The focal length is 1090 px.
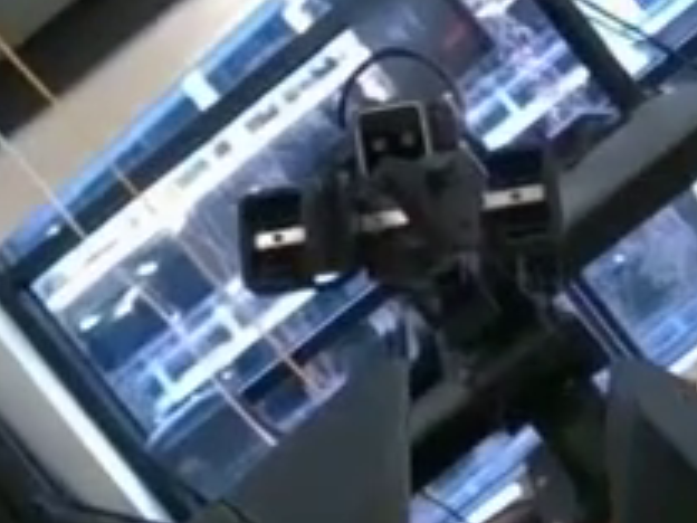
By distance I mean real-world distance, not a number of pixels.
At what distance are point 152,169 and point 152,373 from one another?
28.36 inches

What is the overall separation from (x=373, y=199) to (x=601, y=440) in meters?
0.27

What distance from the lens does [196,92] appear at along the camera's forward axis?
3.73 metres

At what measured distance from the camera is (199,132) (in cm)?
376.2

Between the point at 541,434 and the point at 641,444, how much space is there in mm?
710

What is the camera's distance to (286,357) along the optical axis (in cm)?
383.1

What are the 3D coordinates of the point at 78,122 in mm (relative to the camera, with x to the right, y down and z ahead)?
(-921, -482, 3798)

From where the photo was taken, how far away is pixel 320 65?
3.67 m

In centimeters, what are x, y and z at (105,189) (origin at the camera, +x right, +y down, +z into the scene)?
(-83.3, -25.3, 382.3)

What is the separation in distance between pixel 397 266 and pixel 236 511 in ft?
1.83

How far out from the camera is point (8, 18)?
3668 mm

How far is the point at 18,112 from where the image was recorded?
3786 millimetres

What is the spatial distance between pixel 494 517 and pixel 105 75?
3.15 m

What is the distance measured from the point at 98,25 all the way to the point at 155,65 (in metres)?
0.23

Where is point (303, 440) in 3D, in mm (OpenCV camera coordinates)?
(-3, 14, 87)

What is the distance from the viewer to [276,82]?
145.73 inches

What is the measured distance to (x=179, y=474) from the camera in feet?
12.94

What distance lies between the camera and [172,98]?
147.60 inches
